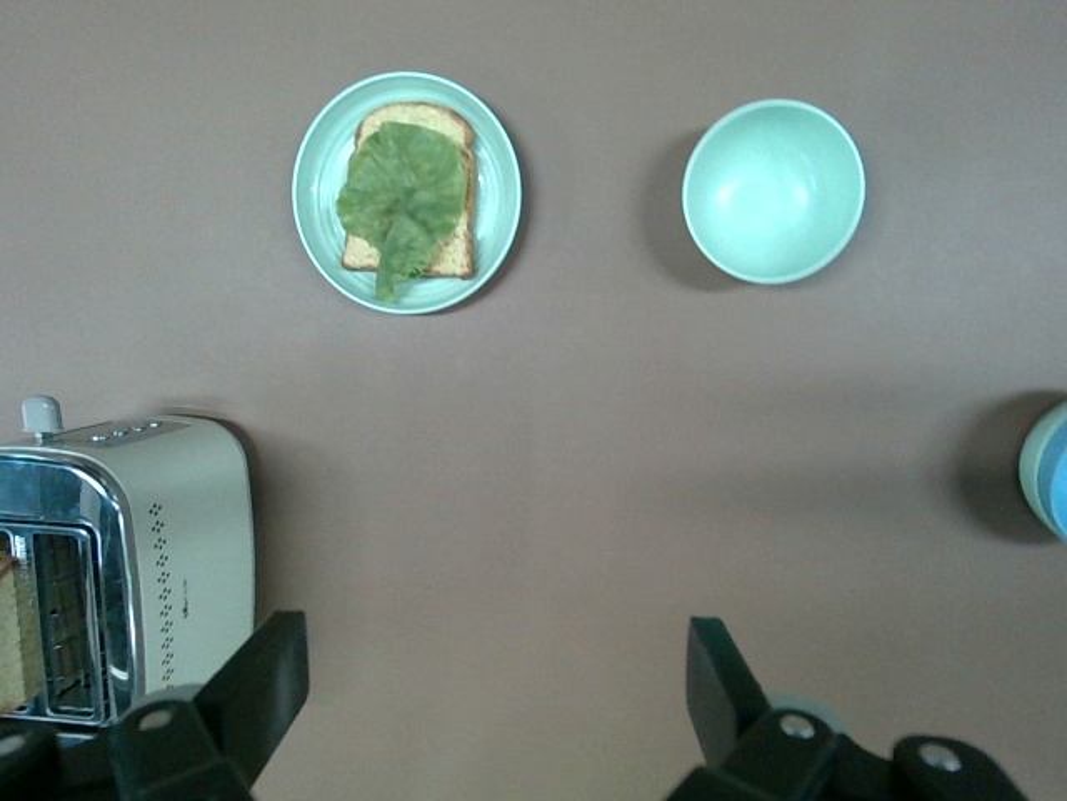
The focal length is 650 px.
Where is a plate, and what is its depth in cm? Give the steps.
Position in the image: (320, 174)
Endpoints: (406, 72), (406, 312)
Apparent span = 312 - 72 = 240 px
True span ≈ 19.9 cm
Depth = focal length · true span / apparent span = 650 · 19.9 / 240 = 53.9 cm
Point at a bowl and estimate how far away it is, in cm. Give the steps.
Position in the image: (772, 184)
Endpoints: (773, 99), (773, 282)
Apparent span = 282 - 99 = 183 px
True span ≈ 13.6 cm
Depth = focal length · true span / apparent span = 650 · 13.6 / 183 = 48.3 cm
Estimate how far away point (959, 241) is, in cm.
52.8
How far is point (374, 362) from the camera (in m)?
0.59
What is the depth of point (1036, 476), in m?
0.50
